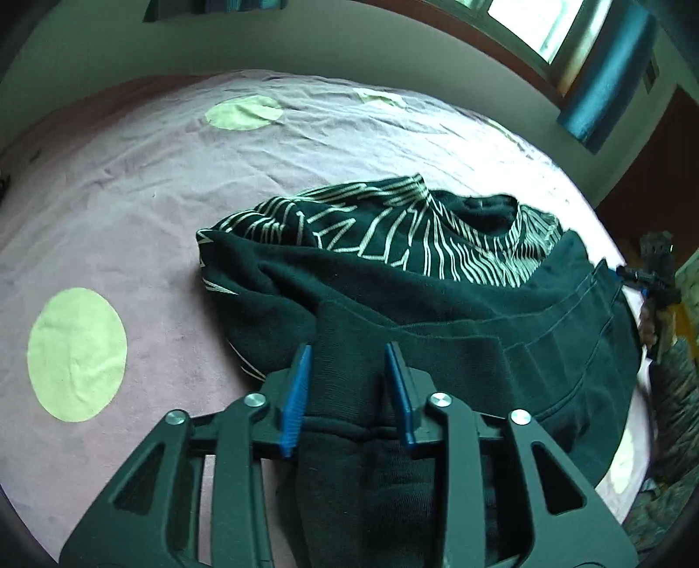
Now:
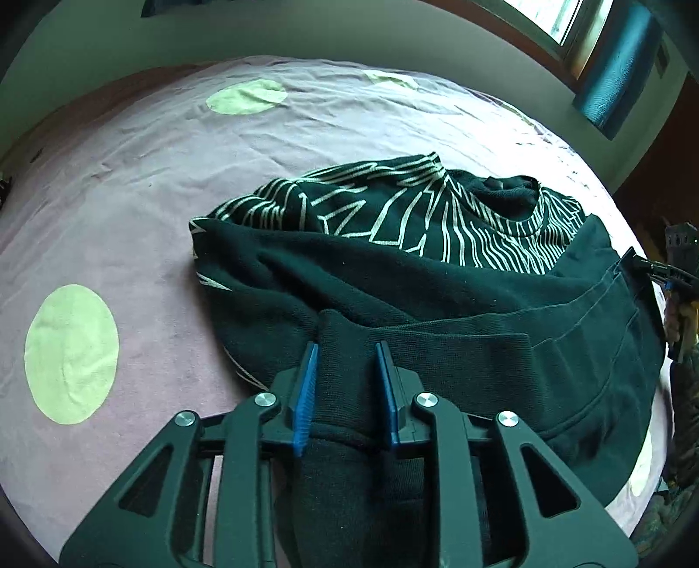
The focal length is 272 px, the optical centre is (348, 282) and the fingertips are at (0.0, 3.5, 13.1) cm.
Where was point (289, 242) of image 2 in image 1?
[288, 255]
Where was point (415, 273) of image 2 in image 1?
[400, 285]
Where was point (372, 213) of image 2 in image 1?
[360, 230]
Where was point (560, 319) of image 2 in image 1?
[533, 326]
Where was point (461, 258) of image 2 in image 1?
[440, 272]
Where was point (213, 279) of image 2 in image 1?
[221, 285]
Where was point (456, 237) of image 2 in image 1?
[436, 252]
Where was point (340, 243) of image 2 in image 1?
[334, 258]
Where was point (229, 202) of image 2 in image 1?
[232, 217]
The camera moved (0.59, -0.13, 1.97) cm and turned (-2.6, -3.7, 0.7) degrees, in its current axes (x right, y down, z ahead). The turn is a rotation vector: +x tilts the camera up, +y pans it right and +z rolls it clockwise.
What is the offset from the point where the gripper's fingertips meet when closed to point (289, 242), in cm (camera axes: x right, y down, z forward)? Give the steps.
In image 1: (288, 255)
Lens distortion: small
Without the rotation = (288, 255) rotated by (2.6, 3.7, -0.7) degrees = (306, 243)
Parallax in x = 306 - 289 = 17 px
Pixels from centre = 306 - 348 = -42 px
Depth = (focal length · move right - pixels from centre · move ahead) / parallax = (272 · 0.59 - (-42) · 1.97) / 17 = (160.48 - (-82.74)) / 17 = 243.22 / 17 = 14.3 cm
Right of the camera = (x - centre x) · depth / focal length = (289 - 348) · 14.3 / 272 = -3.1 cm
Down from the camera = (y - centre y) · depth / focal length = (242 - 282) · 14.3 / 272 = -2.1 cm
Offset = (right, down, depth) - fingertips = (-3.1, -2.1, 14.3) - (0.0, 3.5, 13.1) = (-3.1, -5.6, 1.2) cm
If I closed now, would that point be between the fingertips? no
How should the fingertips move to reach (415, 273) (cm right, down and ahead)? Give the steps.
In image 1: (400, 285)
Lens distortion: small
Without the rotation = (400, 285) rotated by (2.6, 3.7, -0.7) degrees = (418, 272)
Parallax in x = 418 - 415 = 3 px, too small to triangulate
Depth ≈ 15.3 cm
Right of the camera = (x - centre x) · depth / focal length = (415 - 348) · 15.3 / 272 = 3.8 cm
Down from the camera = (y - centre y) · depth / focal length = (273 - 282) · 15.3 / 272 = -0.5 cm
Offset = (right, down, depth) - fingertips = (3.8, -0.5, 15.3) - (0.0, 3.5, 13.1) = (3.8, -4.0, 2.2) cm
If I closed now, would that point be between the fingertips? no
